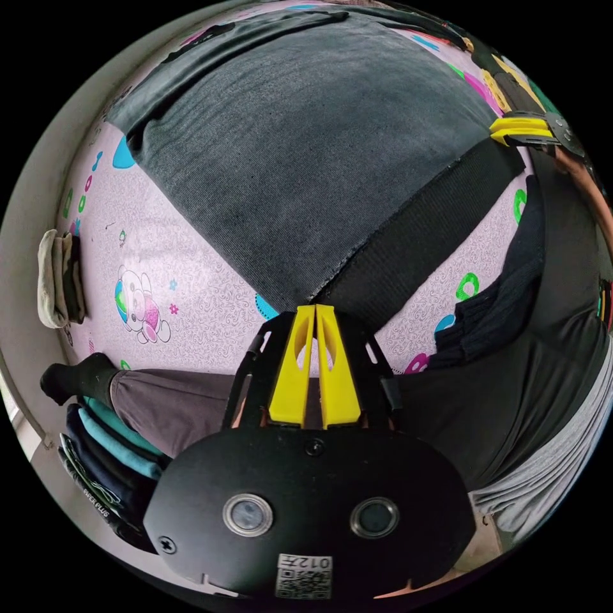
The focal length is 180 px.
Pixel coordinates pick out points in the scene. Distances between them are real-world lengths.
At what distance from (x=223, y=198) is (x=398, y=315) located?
0.22 meters

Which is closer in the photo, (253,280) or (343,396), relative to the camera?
(343,396)

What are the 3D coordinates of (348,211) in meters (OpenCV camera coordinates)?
(0.037, -0.092, 0.147)

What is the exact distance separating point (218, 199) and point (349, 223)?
13.1 cm

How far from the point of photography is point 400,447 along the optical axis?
44mm

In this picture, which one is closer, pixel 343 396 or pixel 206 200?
pixel 343 396

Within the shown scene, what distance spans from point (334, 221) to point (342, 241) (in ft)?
0.07

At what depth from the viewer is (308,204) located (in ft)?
0.48

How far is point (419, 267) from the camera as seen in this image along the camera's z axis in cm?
15.9

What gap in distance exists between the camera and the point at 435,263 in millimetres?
158

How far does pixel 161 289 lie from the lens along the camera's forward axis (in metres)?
0.18

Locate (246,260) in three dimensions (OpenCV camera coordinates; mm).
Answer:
(-59, -49, 162)

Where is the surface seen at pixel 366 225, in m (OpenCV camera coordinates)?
(0.054, -0.080, 0.150)

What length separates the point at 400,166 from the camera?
129 mm

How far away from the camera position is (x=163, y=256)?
0.17 meters

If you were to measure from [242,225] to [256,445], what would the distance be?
6.75 inches

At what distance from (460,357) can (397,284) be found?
4.07 inches

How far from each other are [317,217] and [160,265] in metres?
0.19

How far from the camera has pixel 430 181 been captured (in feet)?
0.43

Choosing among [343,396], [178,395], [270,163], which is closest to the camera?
[343,396]

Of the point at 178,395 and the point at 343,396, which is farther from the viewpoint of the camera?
the point at 178,395

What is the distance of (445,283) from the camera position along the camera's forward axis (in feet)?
0.54

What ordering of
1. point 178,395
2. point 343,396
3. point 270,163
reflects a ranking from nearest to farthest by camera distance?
point 343,396, point 270,163, point 178,395
